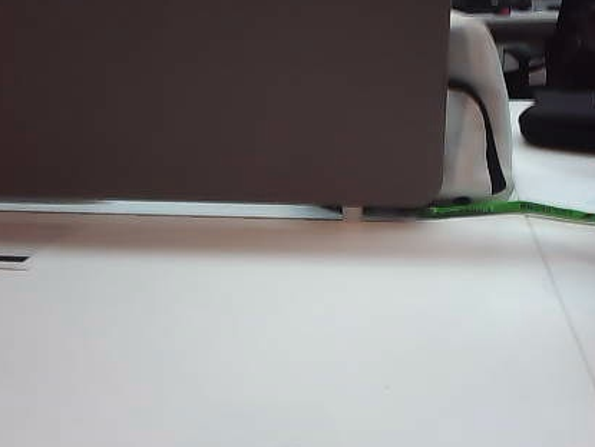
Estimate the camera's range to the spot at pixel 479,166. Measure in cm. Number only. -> 73.5
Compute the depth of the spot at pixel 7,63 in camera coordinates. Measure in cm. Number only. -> 72.7
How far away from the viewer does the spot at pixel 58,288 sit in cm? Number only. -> 61.9
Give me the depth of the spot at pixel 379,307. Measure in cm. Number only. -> 55.7
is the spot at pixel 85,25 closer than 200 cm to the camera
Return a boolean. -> true
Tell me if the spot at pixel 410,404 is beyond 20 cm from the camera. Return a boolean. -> true
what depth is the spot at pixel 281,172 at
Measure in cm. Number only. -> 72.3
